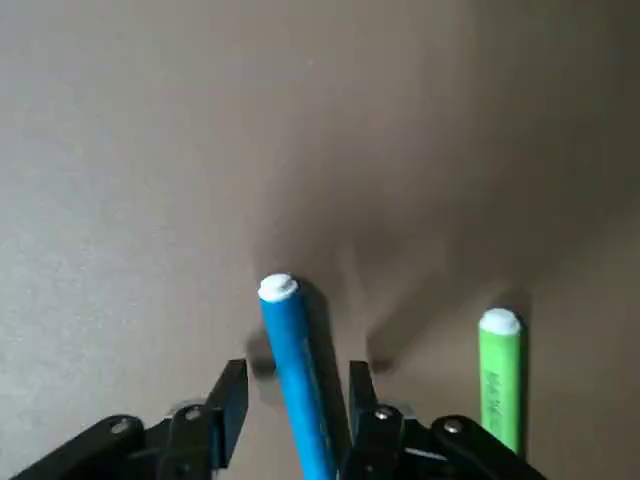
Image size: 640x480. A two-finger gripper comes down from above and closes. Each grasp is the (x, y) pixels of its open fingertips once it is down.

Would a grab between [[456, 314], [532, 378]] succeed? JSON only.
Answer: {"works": false, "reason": "slips"}

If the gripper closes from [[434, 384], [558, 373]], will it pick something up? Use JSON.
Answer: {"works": true}

